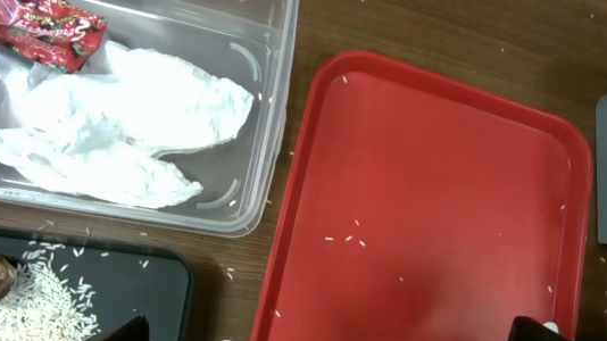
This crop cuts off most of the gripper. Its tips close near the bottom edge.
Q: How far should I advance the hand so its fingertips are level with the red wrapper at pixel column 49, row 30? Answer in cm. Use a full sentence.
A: The along-axis distance from the fingertips to the red wrapper at pixel column 49, row 30 works out to 23.4 cm.
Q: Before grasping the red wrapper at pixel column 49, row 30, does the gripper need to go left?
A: yes
